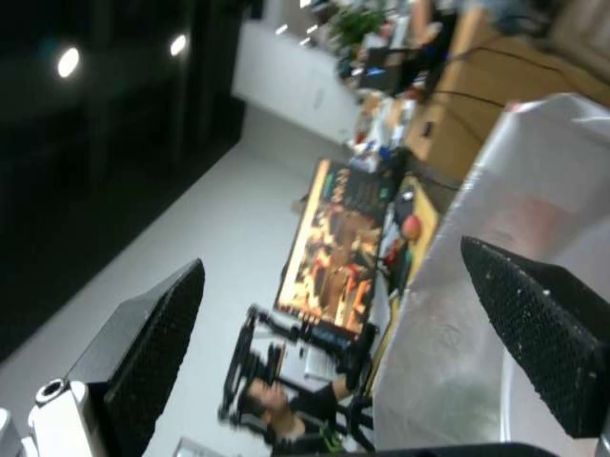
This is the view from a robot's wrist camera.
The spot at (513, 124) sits 0.28 metres from the camera.
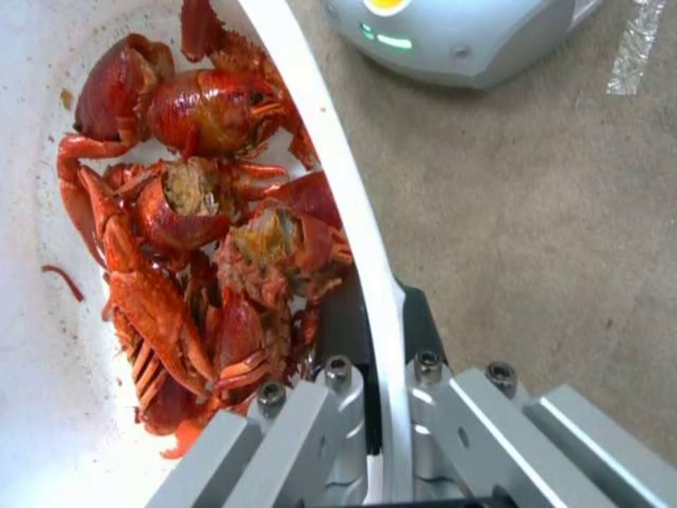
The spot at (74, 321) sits 0.18 metres from the camera.
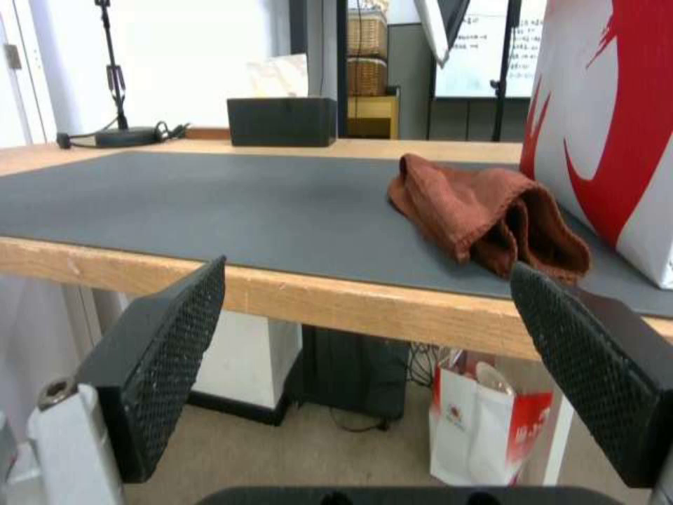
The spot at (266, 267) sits 0.29 metres from the camera.
